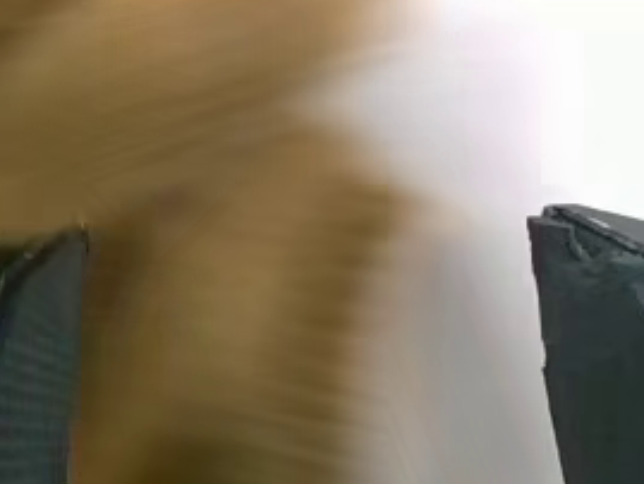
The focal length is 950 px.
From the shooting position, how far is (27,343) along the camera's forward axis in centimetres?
7.5

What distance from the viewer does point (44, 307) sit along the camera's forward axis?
0.08 m

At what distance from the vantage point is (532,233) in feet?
0.34

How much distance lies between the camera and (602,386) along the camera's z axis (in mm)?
85

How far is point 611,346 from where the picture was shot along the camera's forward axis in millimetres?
83

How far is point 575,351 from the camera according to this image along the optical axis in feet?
0.30

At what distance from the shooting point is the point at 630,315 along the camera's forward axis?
79 millimetres
